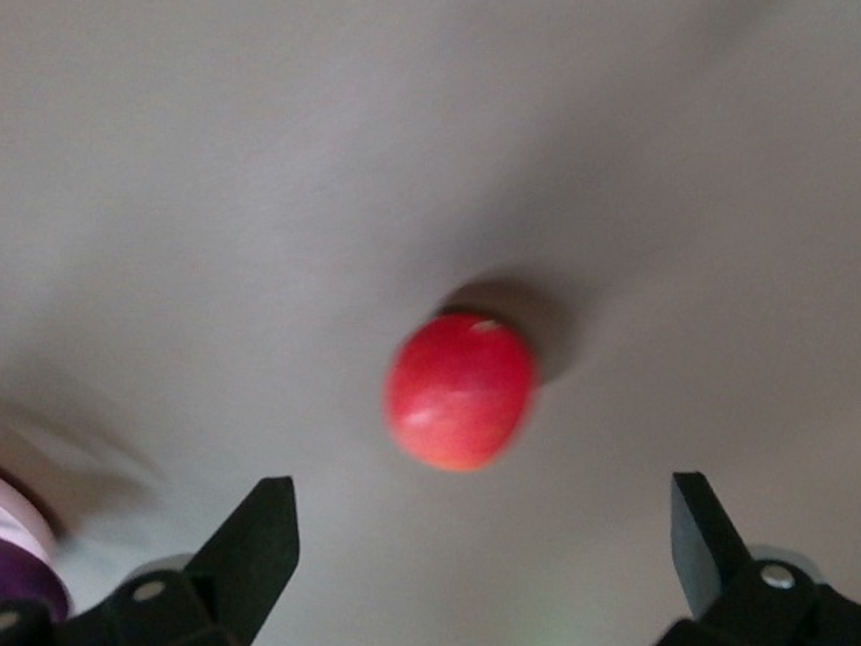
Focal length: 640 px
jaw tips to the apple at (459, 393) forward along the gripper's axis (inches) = 5.0
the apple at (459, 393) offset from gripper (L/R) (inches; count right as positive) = -0.7
